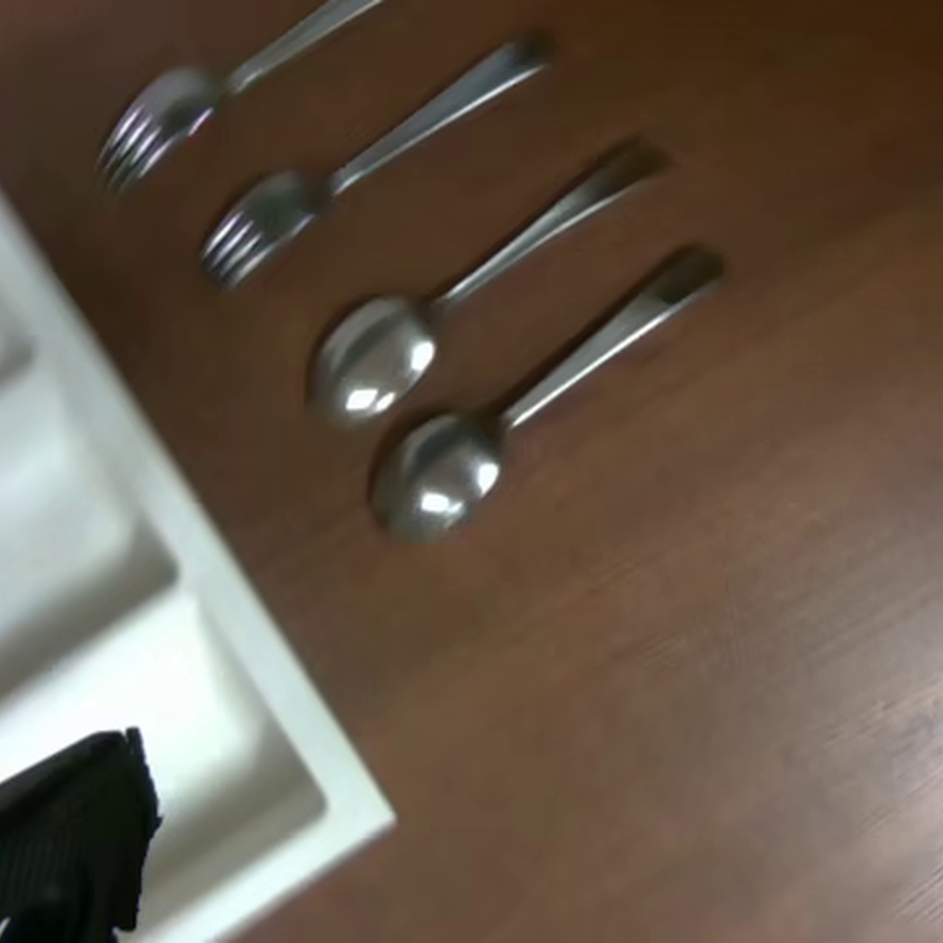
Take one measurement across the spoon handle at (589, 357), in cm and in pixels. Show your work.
Physical span ≈ 12.1 cm
Edges: (505, 428), (715, 253)
Span in the image = sqrt((715 - 505)^2 + (428 - 253)^2) = 273 px
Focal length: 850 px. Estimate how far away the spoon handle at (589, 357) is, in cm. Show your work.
Depth = focal length * physical span / span in the image = 850 * 12.1 / 273 = 37.7 cm
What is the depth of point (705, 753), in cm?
35.8
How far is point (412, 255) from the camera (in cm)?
37.7
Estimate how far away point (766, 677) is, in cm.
36.1
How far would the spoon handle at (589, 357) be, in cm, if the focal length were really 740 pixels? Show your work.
Depth = focal length * physical span / span in the image = 740 * 12.1 / 273 = 32.8 cm
